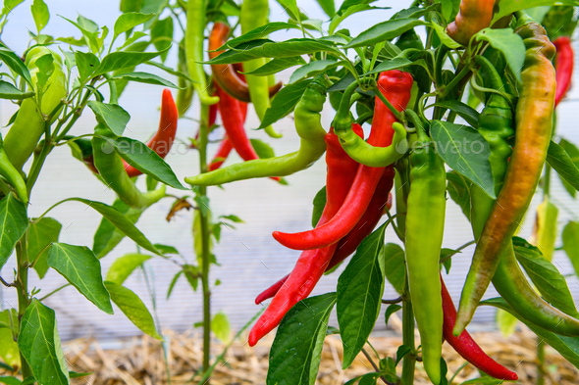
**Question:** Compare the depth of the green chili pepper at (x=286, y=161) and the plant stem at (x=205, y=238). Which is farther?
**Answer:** The plant stem, it's more distant.

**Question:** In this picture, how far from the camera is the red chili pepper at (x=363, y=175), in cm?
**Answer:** Its depth is about 52.8 cm.

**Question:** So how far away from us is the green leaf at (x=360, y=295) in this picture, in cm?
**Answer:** 53.2 cm or so.

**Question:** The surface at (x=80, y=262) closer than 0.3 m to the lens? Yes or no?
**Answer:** No.

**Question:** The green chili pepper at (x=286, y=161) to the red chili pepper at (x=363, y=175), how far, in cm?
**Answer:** Approximately 6.0 cm.

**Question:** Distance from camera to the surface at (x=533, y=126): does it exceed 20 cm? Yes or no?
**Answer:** Yes.

